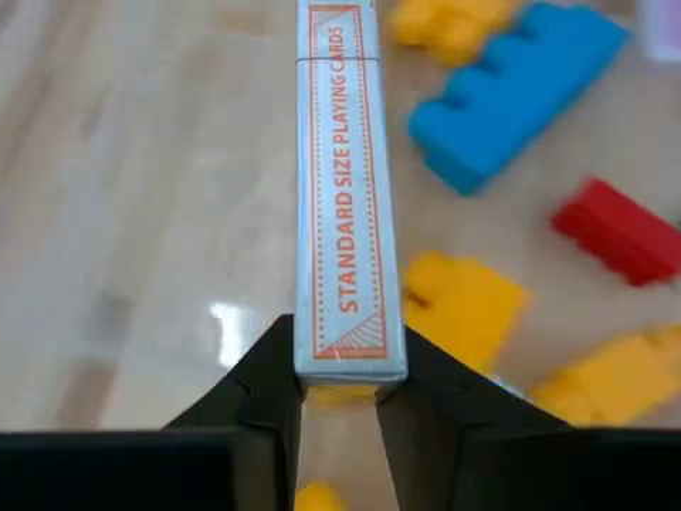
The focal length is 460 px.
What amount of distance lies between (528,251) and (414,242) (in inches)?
2.59

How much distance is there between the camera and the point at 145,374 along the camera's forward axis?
261 millimetres

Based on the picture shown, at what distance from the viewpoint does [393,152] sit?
0.299 m

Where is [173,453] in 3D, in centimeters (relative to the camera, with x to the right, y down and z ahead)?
(-1.3, 1.5, 3.3)

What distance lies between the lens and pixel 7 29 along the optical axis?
329 mm

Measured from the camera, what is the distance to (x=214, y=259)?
28.0 cm

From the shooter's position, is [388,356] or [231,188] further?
[231,188]

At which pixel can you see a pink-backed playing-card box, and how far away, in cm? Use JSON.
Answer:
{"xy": [336, 185], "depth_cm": 8.7}

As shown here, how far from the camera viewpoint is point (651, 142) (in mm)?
299

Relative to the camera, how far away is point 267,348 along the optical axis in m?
0.084

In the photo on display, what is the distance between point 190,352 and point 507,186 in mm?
216

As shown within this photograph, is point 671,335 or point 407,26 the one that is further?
point 407,26

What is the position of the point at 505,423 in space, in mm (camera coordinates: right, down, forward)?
(21, 22, 61)

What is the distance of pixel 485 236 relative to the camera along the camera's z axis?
0.283m

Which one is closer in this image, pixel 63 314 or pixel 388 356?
pixel 388 356

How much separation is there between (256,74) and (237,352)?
19.0 cm

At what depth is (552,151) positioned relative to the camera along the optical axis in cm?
29.8

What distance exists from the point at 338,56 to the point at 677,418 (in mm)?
270
